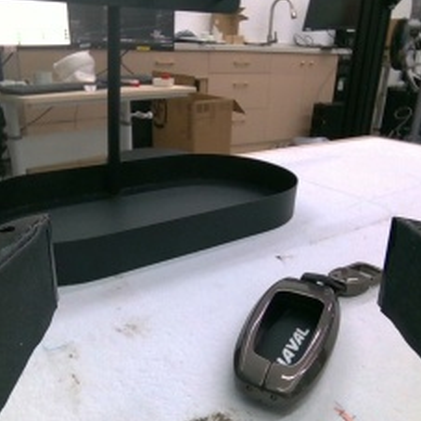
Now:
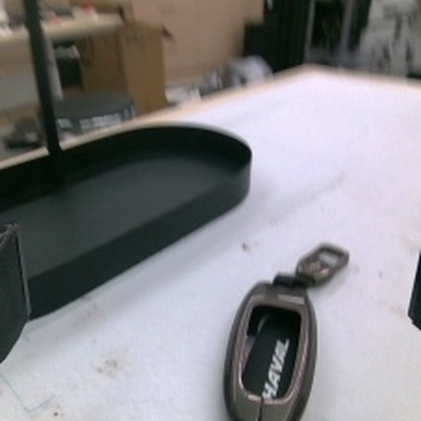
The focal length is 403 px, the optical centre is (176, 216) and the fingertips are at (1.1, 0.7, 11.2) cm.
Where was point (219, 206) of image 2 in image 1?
[260, 225]
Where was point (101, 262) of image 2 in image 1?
[137, 246]
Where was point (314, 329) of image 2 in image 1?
[336, 322]
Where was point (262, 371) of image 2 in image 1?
[276, 346]
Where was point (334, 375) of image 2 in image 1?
[354, 368]
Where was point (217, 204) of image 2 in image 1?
[259, 222]
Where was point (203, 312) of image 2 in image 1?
[227, 301]
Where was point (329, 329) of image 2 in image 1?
[354, 331]
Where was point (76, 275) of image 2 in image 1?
[112, 256]
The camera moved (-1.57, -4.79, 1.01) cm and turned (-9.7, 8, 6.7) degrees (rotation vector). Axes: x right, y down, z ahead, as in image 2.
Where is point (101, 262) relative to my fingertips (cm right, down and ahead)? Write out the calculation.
Same point in image 1: (137, 246)
Lens distortion: small
Without the rotation = (137, 246) rotated by (9.7, -8, -6.7) degrees = (79, 185)
Shift in y = 185 − 262 = -77 px
Pixels from centre = 185 − 216 = -31 px
Depth = (focal length × move down − pixels from centre × move ahead) / shift = (403 × (-4.79) − (-31) × 1.01) / (-77) = (-1930.37 − (-31.31)) / (-77) = -1899.06 / (-77) = 24.7 cm
Right of the camera = (x − centre x) × depth / focal length = (101 − 176) × 24.7 / 403 = -4.6 cm
Down from the camera = (y − centre y) × depth / focal length = (262 − 216) × 24.7 / 403 = 2.8 cm
Offset = (right, down, depth) − fingertips = (-4.6, 2.8, 24.7) − (1.1, 0.7, 11.2) = (-5.7, 2.1, 13.5) cm
Between the fingers? no
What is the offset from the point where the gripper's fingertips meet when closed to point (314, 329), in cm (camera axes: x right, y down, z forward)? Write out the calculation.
Same point in image 1: (336, 322)
Lens distortion: small
Without the rotation = (336, 322) rotated by (9.7, -8, -6.7) degrees = (277, 234)
Shift in y = 234 − 329 = -95 px
Pixels from centre = 234 − 216 = 18 px
Depth = (focal length × move down − pixels from centre × move ahead) / shift = (403 × (-4.79) − 18 × 1.01) / (-95) = (-1930.37 − 18.18) / (-95) = -1948.55 / (-95) = 20.5 cm
Right of the camera = (x − centre x) × depth / focal length = (314 − 176) × 20.5 / 403 = 7.0 cm
Down from the camera = (y − centre y) × depth / focal length = (329 − 216) × 20.5 / 403 = 5.7 cm
Offset = (right, down, depth) − fingertips = (7.0, 5.7, 20.5) − (1.1, 0.7, 11.2) = (5.9, 5.0, 9.3) cm
Between the fingers? no
